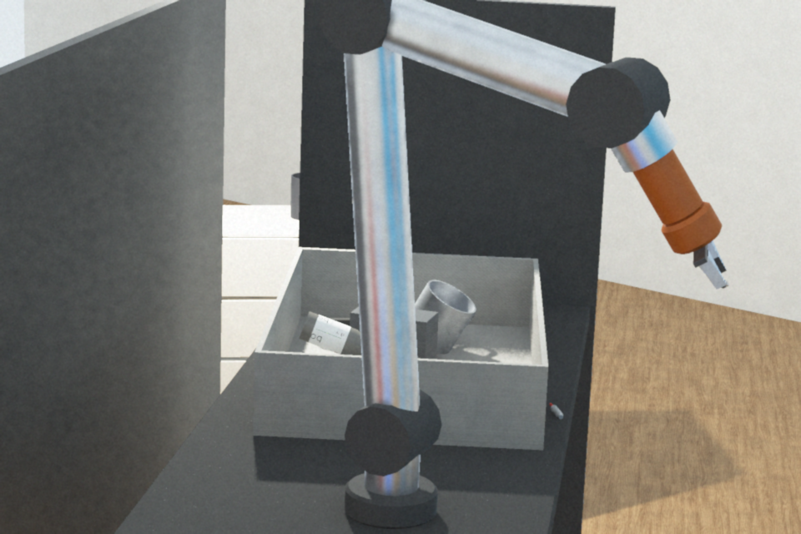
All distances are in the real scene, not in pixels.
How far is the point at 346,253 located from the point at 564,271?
16.09 inches

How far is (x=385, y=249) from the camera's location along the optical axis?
2.255m

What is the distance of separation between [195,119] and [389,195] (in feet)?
3.214

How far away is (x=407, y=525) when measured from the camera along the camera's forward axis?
2310mm

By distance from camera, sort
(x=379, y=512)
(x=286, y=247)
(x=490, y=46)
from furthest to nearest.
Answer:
1. (x=286, y=247)
2. (x=379, y=512)
3. (x=490, y=46)

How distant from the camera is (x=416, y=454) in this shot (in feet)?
7.575

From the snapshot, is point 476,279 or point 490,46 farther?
point 476,279

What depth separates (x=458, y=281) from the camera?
3163 millimetres

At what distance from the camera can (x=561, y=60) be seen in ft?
6.808

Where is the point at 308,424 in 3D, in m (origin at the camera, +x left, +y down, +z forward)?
(0.127, 0.216, 2.611)

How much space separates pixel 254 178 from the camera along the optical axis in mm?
7312

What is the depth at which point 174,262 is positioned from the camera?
3.082 metres

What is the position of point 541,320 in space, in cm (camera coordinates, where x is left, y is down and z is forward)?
(-20.8, 7.9, 279.2)

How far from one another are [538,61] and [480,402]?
2.149ft

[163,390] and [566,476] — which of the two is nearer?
[163,390]

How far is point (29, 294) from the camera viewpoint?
2370 millimetres

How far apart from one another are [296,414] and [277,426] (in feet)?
0.107
